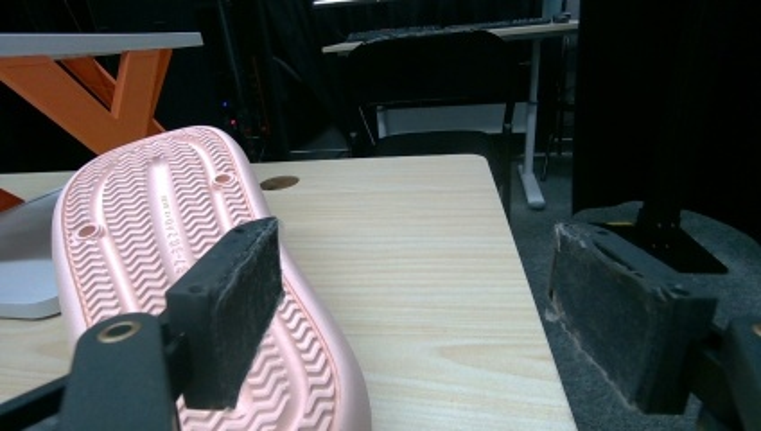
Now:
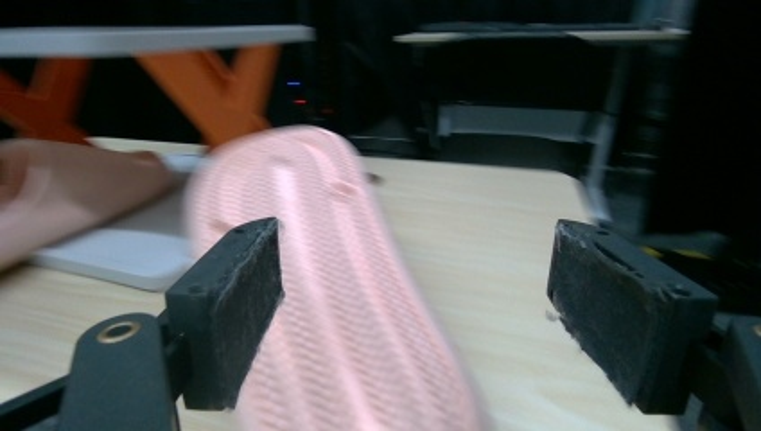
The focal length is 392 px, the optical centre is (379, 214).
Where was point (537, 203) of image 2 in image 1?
[450, 184]
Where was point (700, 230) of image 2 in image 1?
[623, 200]
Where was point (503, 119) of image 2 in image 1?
[437, 118]
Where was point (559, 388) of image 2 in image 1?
[455, 345]
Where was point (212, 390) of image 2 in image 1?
on the gripper
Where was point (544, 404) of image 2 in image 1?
[441, 362]
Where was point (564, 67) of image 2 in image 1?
[477, 60]
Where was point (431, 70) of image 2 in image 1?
[354, 75]
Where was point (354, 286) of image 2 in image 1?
hidden
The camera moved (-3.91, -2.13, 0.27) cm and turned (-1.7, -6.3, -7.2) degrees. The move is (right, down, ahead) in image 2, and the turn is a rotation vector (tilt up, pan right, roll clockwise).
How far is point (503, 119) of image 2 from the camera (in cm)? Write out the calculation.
In image 1: (437, 118)
Lens distortion: small
Without the rotation = (437, 118) rotated by (1.7, 6.3, 7.2) degrees = (495, 114)
Parallax in x = 495 - 503 = -8 px, too small to triangulate
Depth: about 188.3 cm
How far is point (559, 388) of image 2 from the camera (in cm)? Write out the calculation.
In image 1: (455, 345)
Lens distortion: small
Without the rotation = (455, 345) rotated by (1.7, 6.3, 7.2) degrees = (483, 347)
Parallax in x = 483 - 559 = -76 px
Pixels from centre = 483 - 379 = 104 px
Depth = (focal length * move right - pixels from centre * move ahead) / parallax = (392 * (-3.91) - 104 * 0.27) / (-76) = (-1532.72 - 28.08) / (-76) = -1560.8 / (-76) = 20.5 cm
